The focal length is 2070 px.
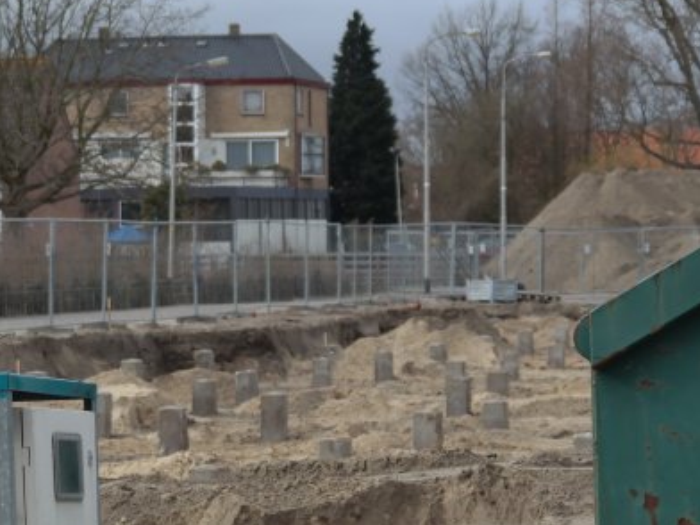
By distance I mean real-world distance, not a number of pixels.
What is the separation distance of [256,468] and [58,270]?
59.4 feet

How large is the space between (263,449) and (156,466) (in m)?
2.64

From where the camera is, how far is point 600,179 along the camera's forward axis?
63.6 metres

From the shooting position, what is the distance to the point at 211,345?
37381 millimetres

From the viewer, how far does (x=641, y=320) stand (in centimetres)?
582

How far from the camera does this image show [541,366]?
3623cm

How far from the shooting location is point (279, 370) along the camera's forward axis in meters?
37.8

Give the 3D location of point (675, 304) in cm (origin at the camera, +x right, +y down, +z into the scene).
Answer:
(88, 11, 576)

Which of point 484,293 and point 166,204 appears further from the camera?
point 166,204

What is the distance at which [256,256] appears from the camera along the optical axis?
45.5 meters

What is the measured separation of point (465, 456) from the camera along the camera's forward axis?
61.8 feet

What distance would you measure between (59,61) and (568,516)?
37.0 meters

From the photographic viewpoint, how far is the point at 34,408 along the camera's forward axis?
22.1 feet

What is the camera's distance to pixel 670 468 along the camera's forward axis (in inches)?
229

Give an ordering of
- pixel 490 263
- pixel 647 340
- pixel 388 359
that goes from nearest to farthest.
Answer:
pixel 647 340 < pixel 388 359 < pixel 490 263

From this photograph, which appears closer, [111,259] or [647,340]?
[647,340]

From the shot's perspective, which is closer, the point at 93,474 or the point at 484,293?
the point at 93,474

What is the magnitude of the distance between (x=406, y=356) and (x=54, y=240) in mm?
6790

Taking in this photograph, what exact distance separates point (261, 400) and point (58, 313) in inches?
523

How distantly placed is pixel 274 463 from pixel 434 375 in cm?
1533

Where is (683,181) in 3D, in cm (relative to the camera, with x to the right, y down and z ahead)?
(976, -239, 6257)

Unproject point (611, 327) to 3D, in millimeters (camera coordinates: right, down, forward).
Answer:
(718, 180, 5842)

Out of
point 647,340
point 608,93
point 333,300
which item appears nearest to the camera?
point 647,340
